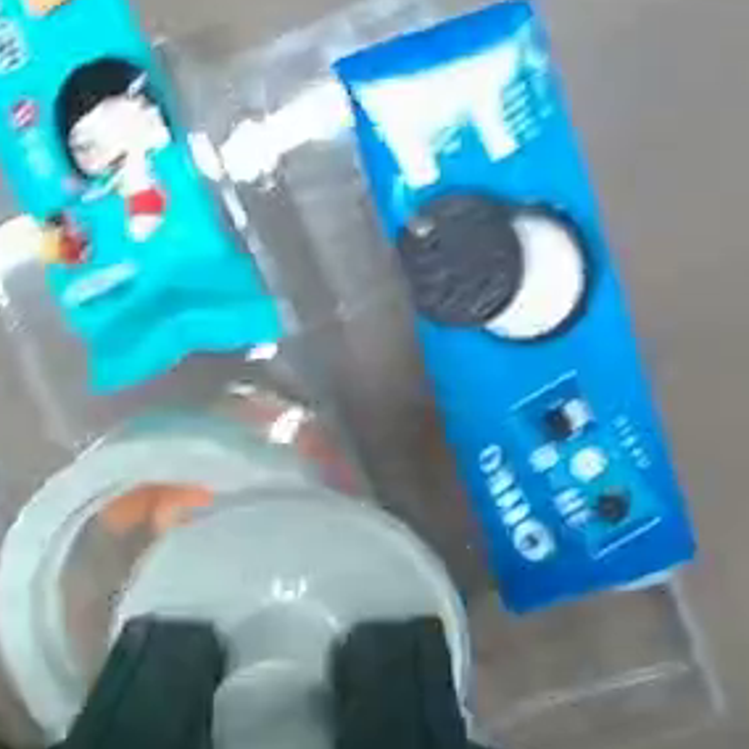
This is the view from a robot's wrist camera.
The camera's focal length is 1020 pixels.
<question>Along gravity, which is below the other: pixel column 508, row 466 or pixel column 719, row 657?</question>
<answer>It's pixel column 719, row 657.</answer>
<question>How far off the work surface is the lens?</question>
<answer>The camera is at 38.5 centimeters.</answer>
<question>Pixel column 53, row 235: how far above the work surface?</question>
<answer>Its height is 12.5 centimeters.</answer>
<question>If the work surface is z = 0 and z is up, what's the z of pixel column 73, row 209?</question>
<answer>Its height is 12.6 centimeters.</answer>
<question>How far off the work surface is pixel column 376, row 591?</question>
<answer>It's 23.5 centimeters up.</answer>
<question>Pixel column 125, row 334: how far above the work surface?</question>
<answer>It's 11.8 centimeters up.</answer>
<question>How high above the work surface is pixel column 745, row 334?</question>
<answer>It's 0.0 centimeters up.</answer>
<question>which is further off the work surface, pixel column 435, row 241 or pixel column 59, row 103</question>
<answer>It's pixel column 59, row 103.</answer>
